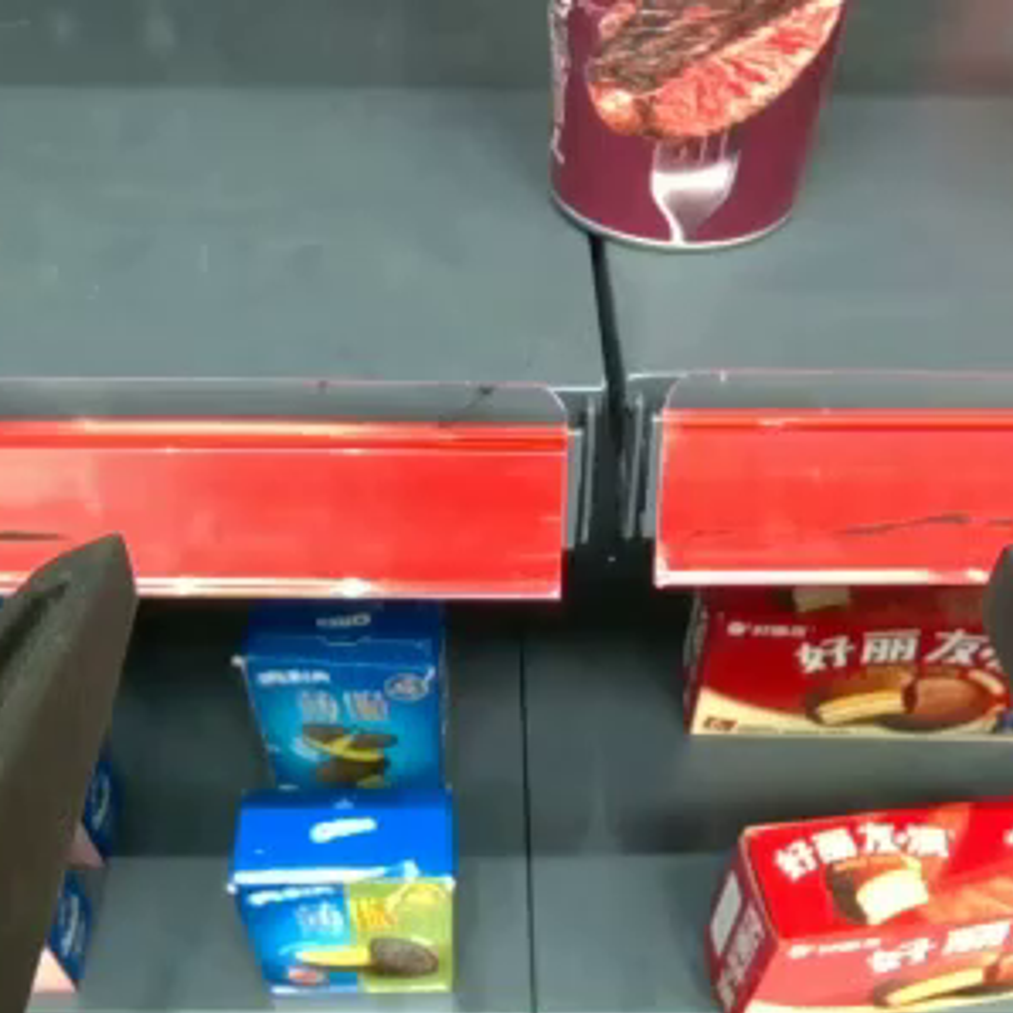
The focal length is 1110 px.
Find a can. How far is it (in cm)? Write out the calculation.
Pixel: (691, 79)
Edges: (555, 124), (814, 124)
Size in the image = 814 - 555 = 259 px
Physical size ≈ 5.9 cm
Distance = focal length * physical size / size in the image = 1110 * 5.9 / 259 = 25.3 cm
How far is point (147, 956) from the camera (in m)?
0.556
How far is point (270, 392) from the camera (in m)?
0.237
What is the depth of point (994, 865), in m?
0.479
